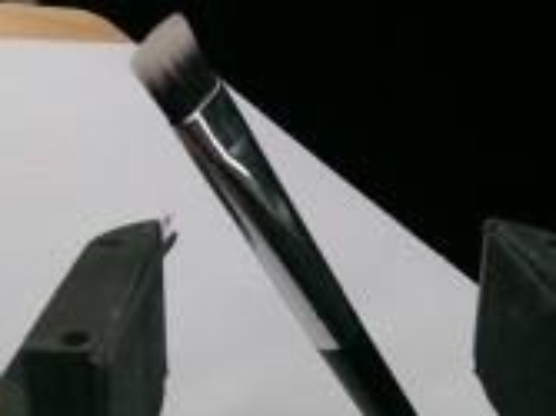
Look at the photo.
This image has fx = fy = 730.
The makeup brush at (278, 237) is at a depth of 0.089 m.
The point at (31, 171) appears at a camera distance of 0.355 m.
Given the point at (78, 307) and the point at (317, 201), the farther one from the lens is the point at (317, 201).
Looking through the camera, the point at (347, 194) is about 0.506 m away.
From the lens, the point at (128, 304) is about 0.078 m away.
